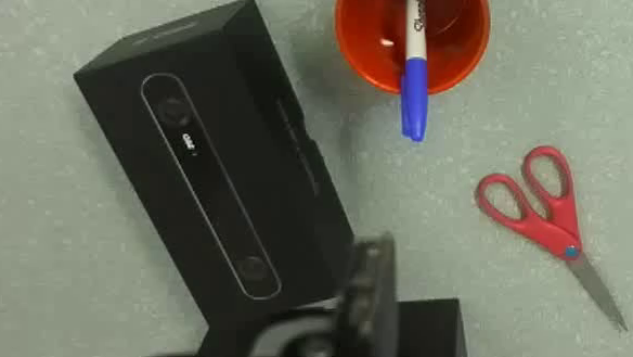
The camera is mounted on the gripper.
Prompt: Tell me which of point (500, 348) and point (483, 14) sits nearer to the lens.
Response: Point (483, 14).

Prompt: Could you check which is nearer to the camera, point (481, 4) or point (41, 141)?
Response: Point (481, 4).

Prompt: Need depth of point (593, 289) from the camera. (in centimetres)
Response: ~59.9 cm.

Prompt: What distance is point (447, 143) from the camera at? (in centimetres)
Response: ~56.9 cm.

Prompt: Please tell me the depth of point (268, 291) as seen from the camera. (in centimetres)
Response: ~56.3 cm.

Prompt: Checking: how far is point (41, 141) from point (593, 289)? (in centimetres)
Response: ~43.3 cm.

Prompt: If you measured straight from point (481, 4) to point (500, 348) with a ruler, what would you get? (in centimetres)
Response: ~32.0 cm.

